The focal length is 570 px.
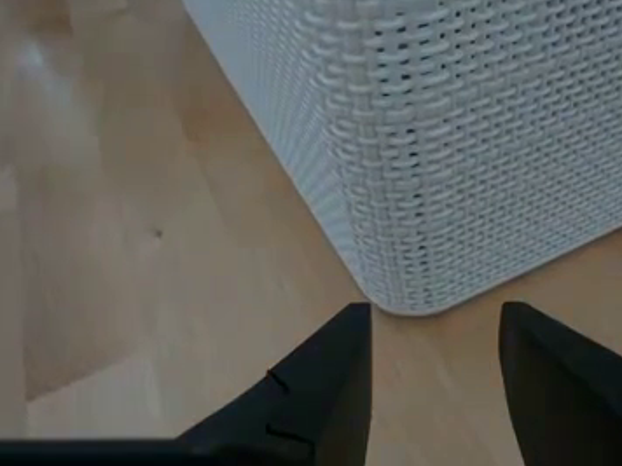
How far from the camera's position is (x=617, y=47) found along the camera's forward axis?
0.154 m

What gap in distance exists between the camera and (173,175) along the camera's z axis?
298mm

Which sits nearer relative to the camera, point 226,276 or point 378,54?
point 378,54

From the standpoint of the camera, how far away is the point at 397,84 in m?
0.135

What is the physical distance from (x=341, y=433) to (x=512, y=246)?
14.9 cm

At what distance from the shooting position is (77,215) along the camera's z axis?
287mm

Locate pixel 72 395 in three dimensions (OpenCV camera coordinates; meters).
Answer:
(-0.084, 0.058, 0.214)

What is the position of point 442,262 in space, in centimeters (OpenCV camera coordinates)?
(4.6, 1.0, 19.0)

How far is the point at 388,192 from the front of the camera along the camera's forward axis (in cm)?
16.0

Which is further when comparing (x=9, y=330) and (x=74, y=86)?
(x=74, y=86)

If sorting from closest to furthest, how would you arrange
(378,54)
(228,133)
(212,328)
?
(378,54), (212,328), (228,133)

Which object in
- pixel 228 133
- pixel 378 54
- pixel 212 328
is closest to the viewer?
pixel 378 54

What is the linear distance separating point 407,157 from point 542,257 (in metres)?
0.097

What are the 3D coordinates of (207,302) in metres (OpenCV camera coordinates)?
(-0.040, 0.028, 0.234)

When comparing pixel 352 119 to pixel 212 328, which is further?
pixel 212 328

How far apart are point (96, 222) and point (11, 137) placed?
110 mm

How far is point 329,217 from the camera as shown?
0.701 ft

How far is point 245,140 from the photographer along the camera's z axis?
310 millimetres

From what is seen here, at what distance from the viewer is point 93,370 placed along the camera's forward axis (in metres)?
0.220

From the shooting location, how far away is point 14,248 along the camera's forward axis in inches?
10.88

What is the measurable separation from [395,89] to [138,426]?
14.3 centimetres

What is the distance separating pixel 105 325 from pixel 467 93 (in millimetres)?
168

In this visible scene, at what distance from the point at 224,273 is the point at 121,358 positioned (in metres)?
0.051
